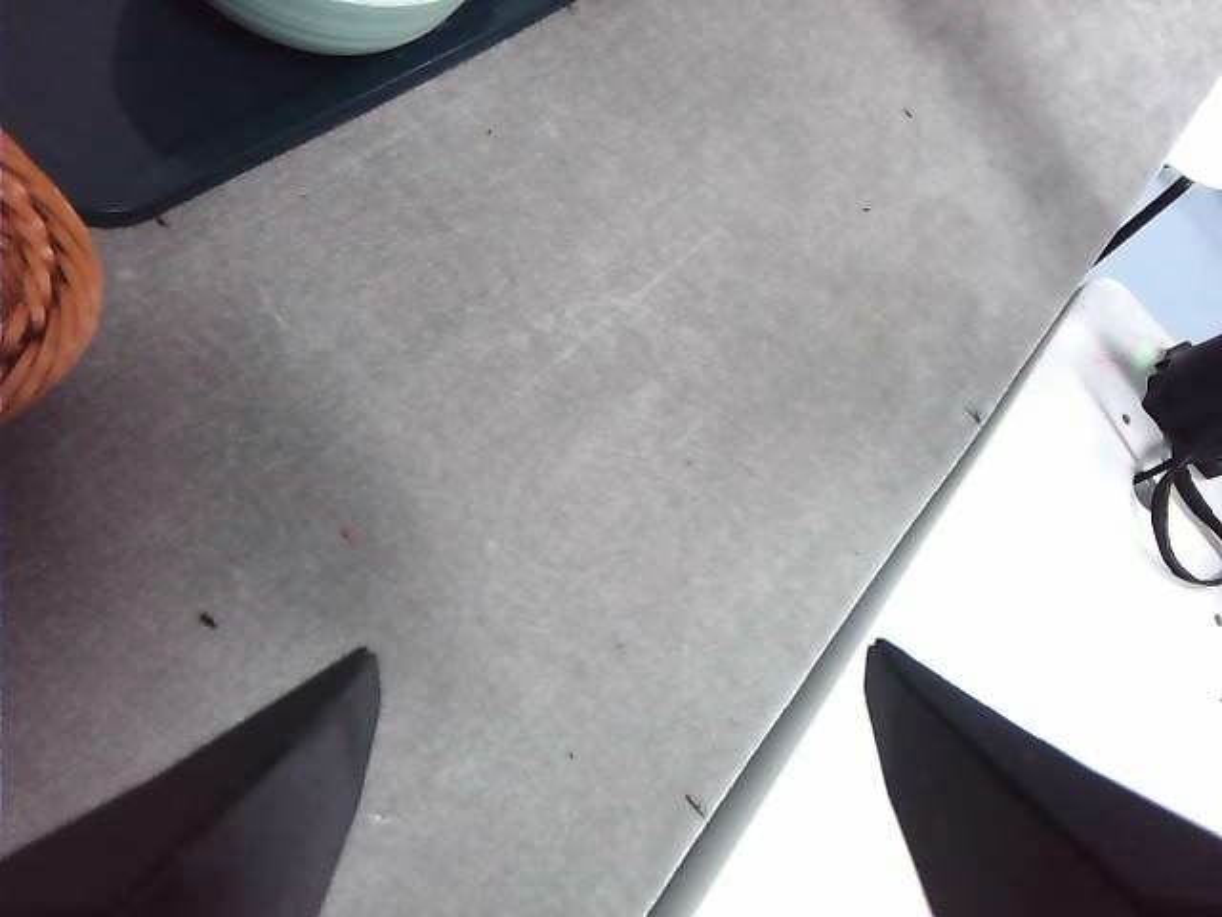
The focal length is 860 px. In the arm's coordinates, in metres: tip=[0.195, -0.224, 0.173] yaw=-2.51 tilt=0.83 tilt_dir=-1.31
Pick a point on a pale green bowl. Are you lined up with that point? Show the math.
Pale green bowl: pixel (337, 33)
Going straight down, the gripper lands at: (431, 753)
Error right in the picture ≈ -0.057 m
Error up in the picture ≈ 0.204 m
Picture right, in the arm's axes = (cos(yaw), sin(yaw)) = (cos(-2.51), sin(-2.51)) = (-0.807, -0.590)
Picture up, in the arm's axes = (-sin(yaw), cos(yaw)) = (0.590, -0.807)
Move = error right * picture right + error up * picture up = -0.057 * (-0.807, -0.590) + 0.204 * (0.590, -0.807) = (0.166, -0.131) m
Target = tip + move = (0.195, -0.224) + (0.166, -0.131) = (0.361, -0.355) m
Distance to move = sqrt(0.166^2 + (-0.131)^2) = 0.211 m
Lined up (within 0.02 m)? 0.211 >= 0.02, so no
